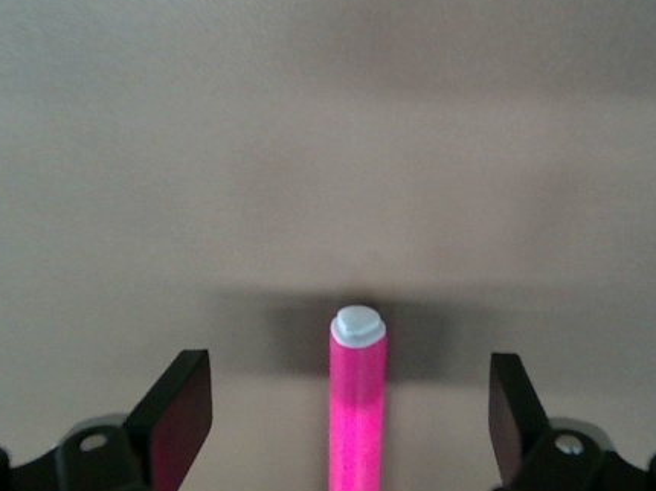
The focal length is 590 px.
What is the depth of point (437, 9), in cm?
14.0
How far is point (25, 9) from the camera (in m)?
0.147
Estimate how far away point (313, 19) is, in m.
0.143
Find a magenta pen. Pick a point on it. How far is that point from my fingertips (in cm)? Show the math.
Where the fingertips would meet: at (355, 377), depth ≈ 16.4 cm
Magenta pen: at (357, 331), depth ≈ 15.9 cm
Ahead = object depth − fingertip depth = 15.9 − 16.4 = -0.5 cm
Right of the fingertips ≈ 0.1 cm
Down from the fingertips ≈ -1.4 cm
Straight-line distance = √(ahead² + right² + down²) = √((-0.5)² + 0.1² + (-1.4)²) = 1.5 cm
